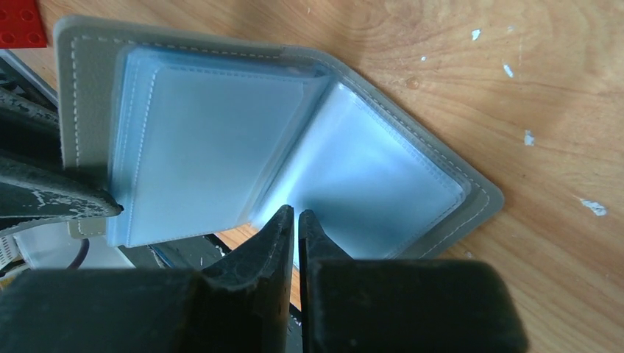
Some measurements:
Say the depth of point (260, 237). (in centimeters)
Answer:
10.6
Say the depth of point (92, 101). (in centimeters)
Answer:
8.5
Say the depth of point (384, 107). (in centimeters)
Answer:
11.3
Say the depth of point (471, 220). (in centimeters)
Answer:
10.8
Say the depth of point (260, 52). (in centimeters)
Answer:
9.9
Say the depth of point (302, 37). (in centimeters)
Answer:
12.5
